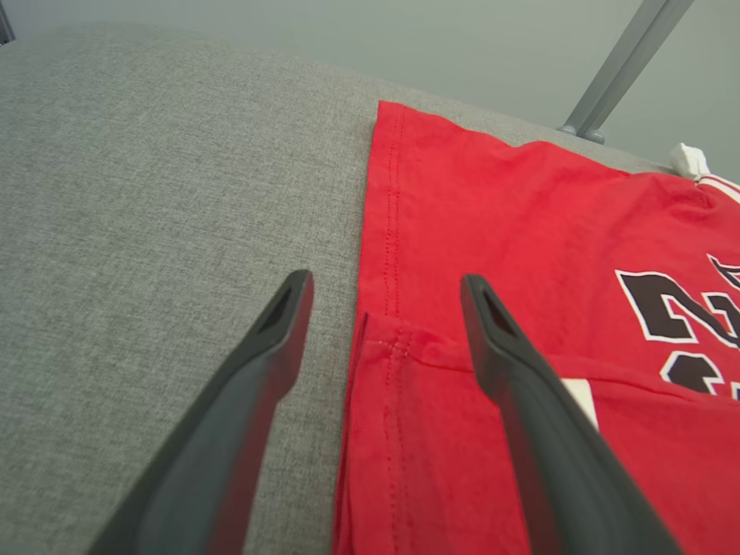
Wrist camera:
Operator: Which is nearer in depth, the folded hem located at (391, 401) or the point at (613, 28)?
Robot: the folded hem located at (391, 401)
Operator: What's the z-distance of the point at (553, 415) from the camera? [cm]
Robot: 6.7 centimeters
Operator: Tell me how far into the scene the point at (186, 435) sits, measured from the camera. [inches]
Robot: 2.5 inches
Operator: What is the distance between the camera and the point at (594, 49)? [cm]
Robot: 54.9 centimeters
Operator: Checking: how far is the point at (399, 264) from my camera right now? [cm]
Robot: 16.4 centimeters
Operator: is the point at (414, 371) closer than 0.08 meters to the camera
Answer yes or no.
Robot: no
